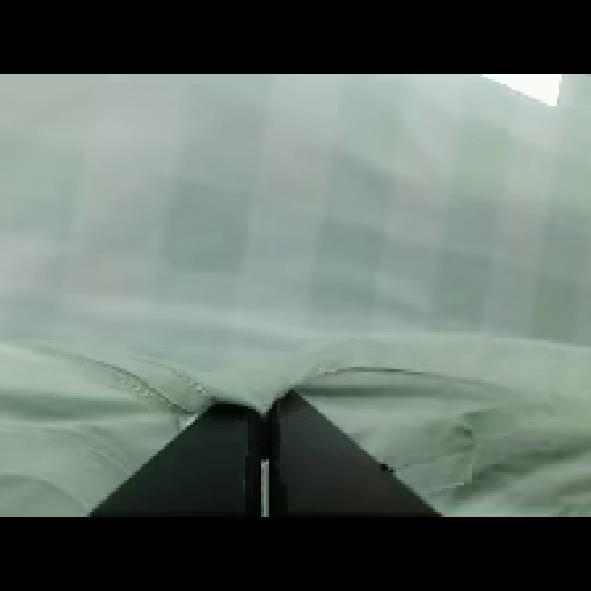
Along the camera's viewing axis, how much farther is pixel (468, 167) than pixel (54, 207)? Report lengths in meters. Roughly is fine.
0.10 metres

which one closer to camera, pixel (507, 323) or pixel (262, 238)?
pixel (262, 238)

For the log: distance between pixel (547, 336) and pixel (468, 167)? Report lengths in meters. Roughly is fine.
0.12 metres

What's the z-distance of pixel (48, 254) from the camera? Report lengths in meters. Roughly is fine.
0.27 metres

